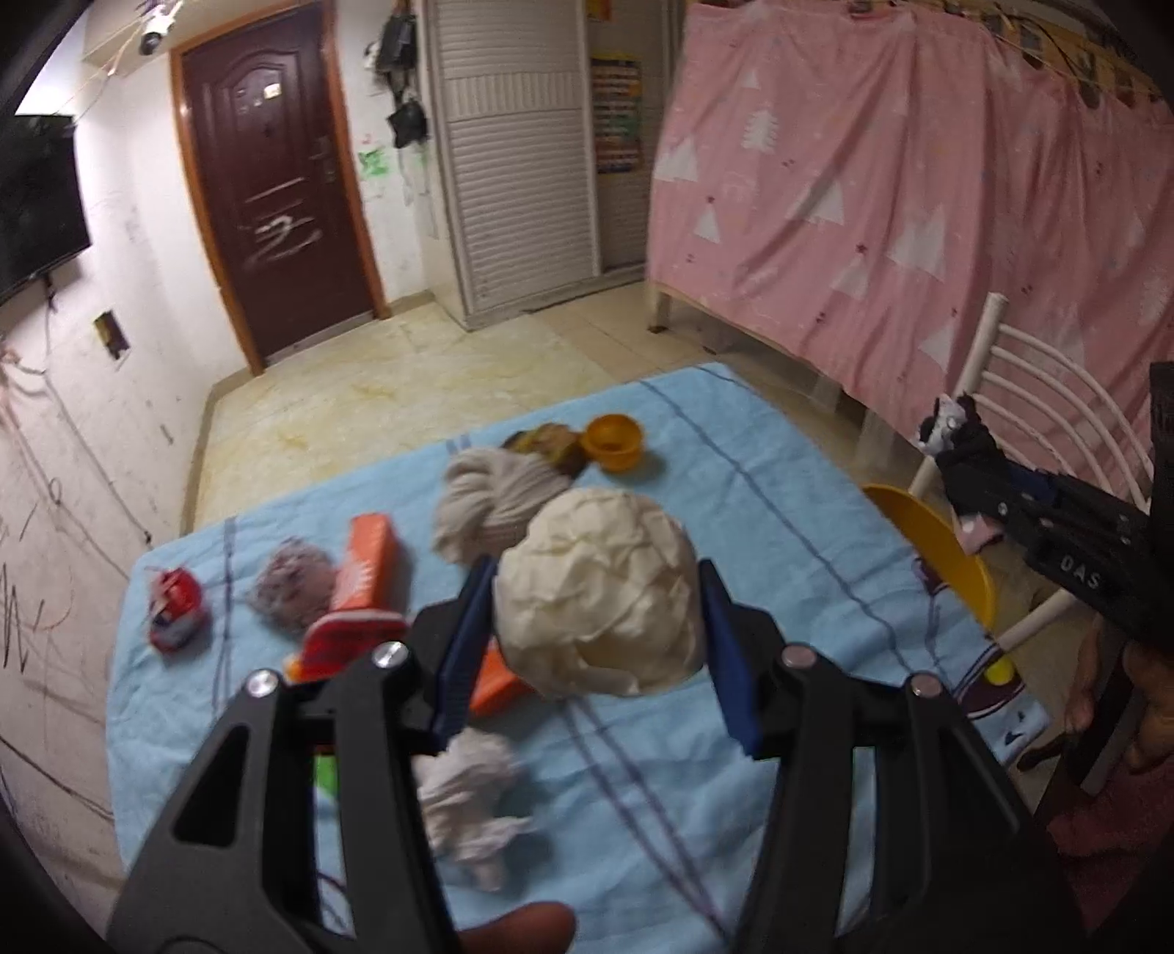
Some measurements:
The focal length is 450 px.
Q1. I need the width of the white tissue at pixel <596, 607>. (Unit: cm) Tell me briefly.
A1. Best guess: 4.4 cm.

